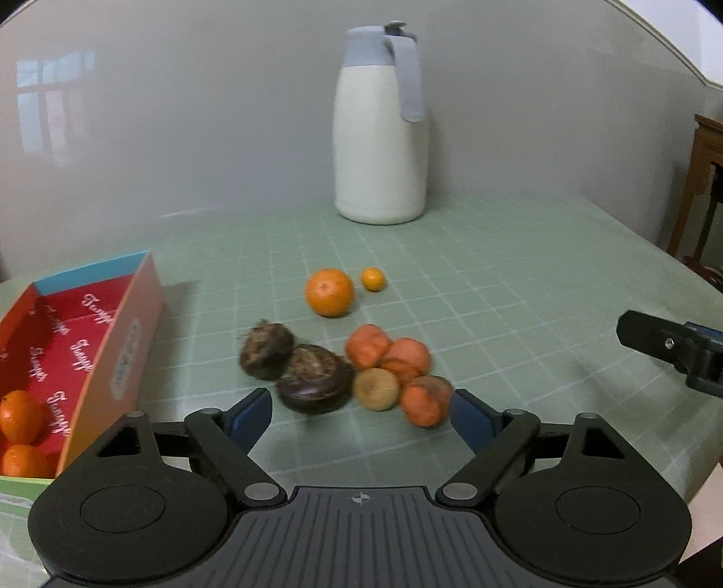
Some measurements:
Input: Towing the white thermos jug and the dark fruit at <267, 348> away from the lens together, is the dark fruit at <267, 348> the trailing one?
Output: yes
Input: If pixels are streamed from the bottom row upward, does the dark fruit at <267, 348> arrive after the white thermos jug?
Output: no
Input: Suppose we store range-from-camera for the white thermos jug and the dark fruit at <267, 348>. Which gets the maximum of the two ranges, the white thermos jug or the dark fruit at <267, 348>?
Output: the white thermos jug
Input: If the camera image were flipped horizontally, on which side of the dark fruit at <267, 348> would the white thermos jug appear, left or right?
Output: left
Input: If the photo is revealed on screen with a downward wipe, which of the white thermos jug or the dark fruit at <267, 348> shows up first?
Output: the white thermos jug
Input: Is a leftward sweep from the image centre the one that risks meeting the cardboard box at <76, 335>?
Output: yes
